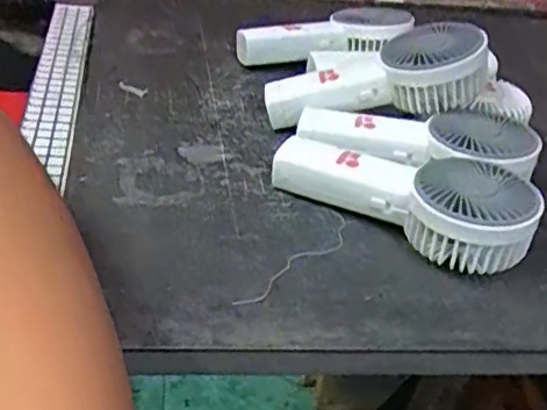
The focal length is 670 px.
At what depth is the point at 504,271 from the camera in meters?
0.35

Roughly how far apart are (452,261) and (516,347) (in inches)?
2.02

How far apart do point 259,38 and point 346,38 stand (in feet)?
0.23

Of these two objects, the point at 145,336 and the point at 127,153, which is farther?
the point at 127,153

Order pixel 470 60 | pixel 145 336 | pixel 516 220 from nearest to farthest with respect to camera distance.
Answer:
pixel 145 336 → pixel 516 220 → pixel 470 60

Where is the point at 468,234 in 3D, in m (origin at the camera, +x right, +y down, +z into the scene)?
(0.094, 0.014, 0.331)

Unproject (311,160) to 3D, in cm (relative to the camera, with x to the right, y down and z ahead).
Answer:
(2.1, -2.5, 37.6)

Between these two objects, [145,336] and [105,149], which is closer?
[145,336]

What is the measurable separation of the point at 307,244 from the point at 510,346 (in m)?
0.11

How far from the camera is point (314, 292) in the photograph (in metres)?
0.32

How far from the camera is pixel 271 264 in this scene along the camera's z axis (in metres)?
0.34

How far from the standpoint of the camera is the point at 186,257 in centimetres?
32.3

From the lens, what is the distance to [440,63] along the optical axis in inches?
16.00

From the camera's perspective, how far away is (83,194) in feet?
1.19

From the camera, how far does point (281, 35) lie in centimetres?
50.4

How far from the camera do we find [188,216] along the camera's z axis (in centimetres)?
35.3

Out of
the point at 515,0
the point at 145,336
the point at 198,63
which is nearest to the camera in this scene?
the point at 145,336

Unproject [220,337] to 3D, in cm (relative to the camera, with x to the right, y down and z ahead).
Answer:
(-2.3, 5.7, 28.8)

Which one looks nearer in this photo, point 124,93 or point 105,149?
point 105,149

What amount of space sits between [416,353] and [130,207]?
0.16m

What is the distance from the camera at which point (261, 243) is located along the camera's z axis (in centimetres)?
34.8

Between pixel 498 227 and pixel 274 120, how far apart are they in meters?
0.17

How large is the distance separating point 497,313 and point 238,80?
260 mm
